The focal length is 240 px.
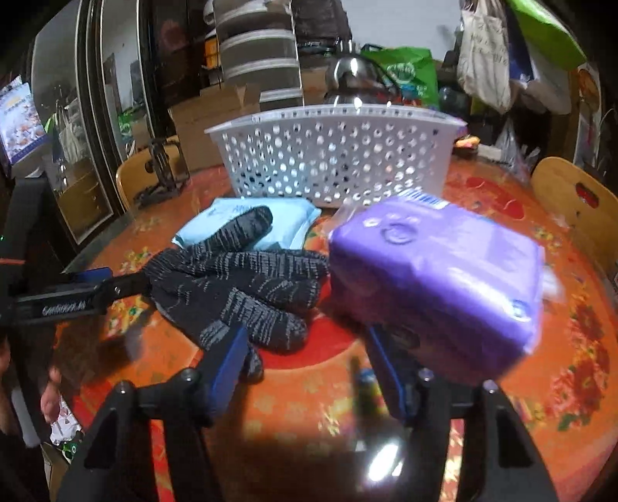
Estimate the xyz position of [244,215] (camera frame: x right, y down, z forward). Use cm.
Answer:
(-5.4, -4.3, 20.0)

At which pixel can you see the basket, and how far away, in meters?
[335, 158], 0.222 meters

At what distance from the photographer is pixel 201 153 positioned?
0.511 metres

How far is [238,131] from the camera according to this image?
8.80 inches

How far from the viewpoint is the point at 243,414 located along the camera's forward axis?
117 millimetres

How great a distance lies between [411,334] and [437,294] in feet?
0.108

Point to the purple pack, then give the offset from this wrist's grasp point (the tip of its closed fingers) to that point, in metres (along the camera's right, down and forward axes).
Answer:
[439,282], offset (0.056, -0.029, -0.039)

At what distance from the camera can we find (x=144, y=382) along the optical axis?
0.428ft

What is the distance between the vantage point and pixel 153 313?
18.1cm

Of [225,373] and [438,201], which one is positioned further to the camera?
[438,201]

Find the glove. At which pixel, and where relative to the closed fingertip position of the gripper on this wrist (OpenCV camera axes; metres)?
(239, 282), offset (-0.050, -0.023, 0.040)

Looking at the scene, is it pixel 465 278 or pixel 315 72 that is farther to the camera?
pixel 315 72

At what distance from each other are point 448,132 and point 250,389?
265 mm

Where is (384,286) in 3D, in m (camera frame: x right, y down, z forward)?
(0.038, 0.011, 0.113)

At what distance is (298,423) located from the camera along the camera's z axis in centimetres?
11.2

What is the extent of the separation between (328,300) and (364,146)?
0.148m

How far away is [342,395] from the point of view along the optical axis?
0.123m

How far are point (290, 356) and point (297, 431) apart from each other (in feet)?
0.166

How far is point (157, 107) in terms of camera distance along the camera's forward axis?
68.0 cm

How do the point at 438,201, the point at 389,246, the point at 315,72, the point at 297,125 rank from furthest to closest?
the point at 315,72 > the point at 297,125 > the point at 438,201 > the point at 389,246
